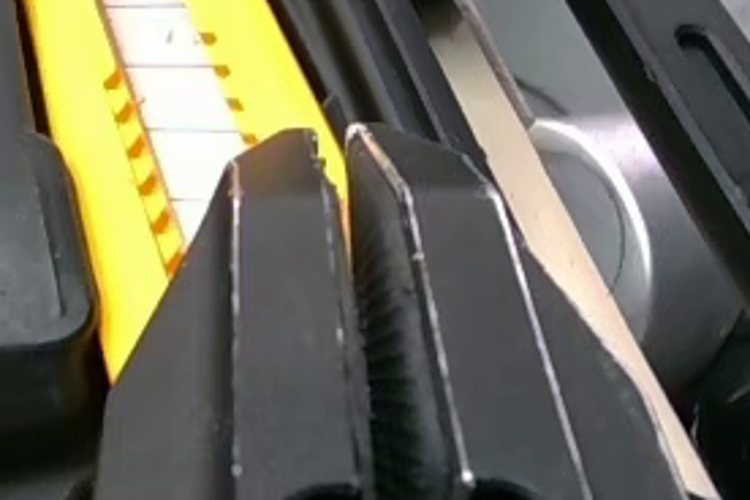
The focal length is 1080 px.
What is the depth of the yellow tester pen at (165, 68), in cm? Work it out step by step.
Physical size ≈ 2.9 cm
Opposite edges: (45, 97), (283, 40)
Size in the image = √((283 − 45)² + (97 − 40)²) = 245 px
Depth = focal length × physical size / size in the image = 1080 × 2.9 / 245 = 12.8 cm
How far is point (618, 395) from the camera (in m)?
0.065
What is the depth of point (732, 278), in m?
0.125
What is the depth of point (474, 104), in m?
0.150
